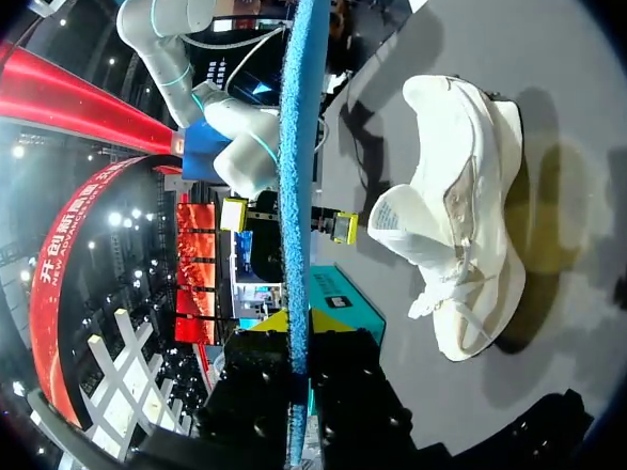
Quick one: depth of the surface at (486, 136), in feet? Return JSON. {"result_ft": 0.4}
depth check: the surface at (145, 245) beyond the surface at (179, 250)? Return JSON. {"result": false}
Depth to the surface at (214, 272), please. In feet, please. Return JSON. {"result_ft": 23.4}
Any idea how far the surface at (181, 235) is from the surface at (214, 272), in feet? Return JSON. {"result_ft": 5.6}
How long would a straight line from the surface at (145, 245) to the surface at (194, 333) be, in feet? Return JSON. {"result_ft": 11.8}
